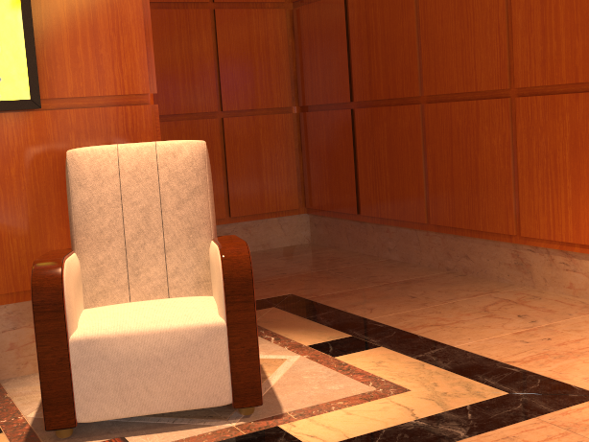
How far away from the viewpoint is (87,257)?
10.6ft

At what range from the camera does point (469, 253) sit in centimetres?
510

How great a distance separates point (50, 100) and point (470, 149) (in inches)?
95.5

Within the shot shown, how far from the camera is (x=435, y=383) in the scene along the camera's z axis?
3193mm

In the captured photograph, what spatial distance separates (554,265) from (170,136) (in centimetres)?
294

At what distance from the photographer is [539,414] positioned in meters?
2.80

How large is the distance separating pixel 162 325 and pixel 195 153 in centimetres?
74

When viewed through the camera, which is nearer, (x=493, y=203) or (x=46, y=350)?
(x=46, y=350)

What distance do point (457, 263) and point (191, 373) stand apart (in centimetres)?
270

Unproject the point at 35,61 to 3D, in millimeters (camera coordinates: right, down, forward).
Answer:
(-1065, -654, 3482)

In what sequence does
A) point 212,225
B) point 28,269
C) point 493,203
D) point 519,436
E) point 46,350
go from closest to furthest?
point 519,436, point 46,350, point 212,225, point 28,269, point 493,203

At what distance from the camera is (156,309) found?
3004mm

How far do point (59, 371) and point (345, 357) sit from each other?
1267 millimetres

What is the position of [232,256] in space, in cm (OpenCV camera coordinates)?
(-21, 12, 293)

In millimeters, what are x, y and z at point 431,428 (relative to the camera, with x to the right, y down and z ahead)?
(441, 669, 2755)

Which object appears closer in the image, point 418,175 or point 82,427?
point 82,427

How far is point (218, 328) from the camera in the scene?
9.53 feet

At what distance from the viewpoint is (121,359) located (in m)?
2.85

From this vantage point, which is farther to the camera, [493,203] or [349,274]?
[349,274]

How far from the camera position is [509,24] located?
4524 millimetres

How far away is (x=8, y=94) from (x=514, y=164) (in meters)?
2.65

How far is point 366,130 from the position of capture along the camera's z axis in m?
5.83

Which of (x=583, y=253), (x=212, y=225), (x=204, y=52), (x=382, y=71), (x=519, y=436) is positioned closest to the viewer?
(x=519, y=436)
